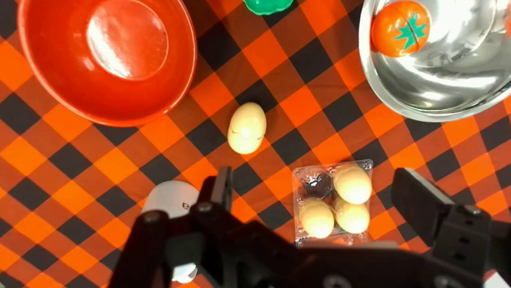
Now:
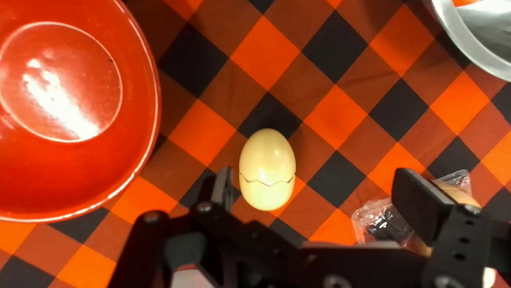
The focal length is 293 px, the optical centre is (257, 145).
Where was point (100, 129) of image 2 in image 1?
[147, 75]
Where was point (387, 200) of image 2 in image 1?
[320, 169]
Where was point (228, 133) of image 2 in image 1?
[228, 98]
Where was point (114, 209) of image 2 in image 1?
[142, 130]
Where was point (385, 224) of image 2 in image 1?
[315, 183]
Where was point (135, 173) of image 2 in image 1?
[167, 110]
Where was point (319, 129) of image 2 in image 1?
[288, 111]
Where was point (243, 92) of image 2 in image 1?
[244, 74]
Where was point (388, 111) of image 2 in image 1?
[335, 111]
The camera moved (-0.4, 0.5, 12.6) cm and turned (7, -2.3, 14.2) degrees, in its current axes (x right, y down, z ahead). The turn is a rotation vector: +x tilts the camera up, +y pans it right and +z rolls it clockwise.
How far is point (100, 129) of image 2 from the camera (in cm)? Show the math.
Match in image 1: (147, 75)
Lens distortion: small
With the camera's turn undone = (147, 75) rotated by (-7, 2.3, -14.2) degrees = (153, 139)
Disparity in x = 153 - 100 = 53 px
Pixels from centre = 153 - 257 = -104 px
Depth = (focal length * move right - pixels from centre * move ahead) / disparity = (293 * (-0.4) - (-104) * 12.6) / 53 = (-117.2 - (-1310.4)) / 53 = 1193.2 / 53 = 22.5 cm
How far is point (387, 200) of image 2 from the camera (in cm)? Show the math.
Match in image 1: (320, 169)
Lens distortion: small
With the camera's turn undone = (320, 169) rotated by (-7, 2.3, -14.2) degrees = (342, 187)
Disparity in x = 342 - 387 = -45 px
Pixels from centre = 342 - 257 = 85 px
Depth = (focal length * move right - pixels from centre * move ahead) / disparity = (293 * (-0.4) - 85 * 12.6) / (-45) = (-117.2 - 1071) / (-45) = -1188.2 / (-45) = 26.4 cm
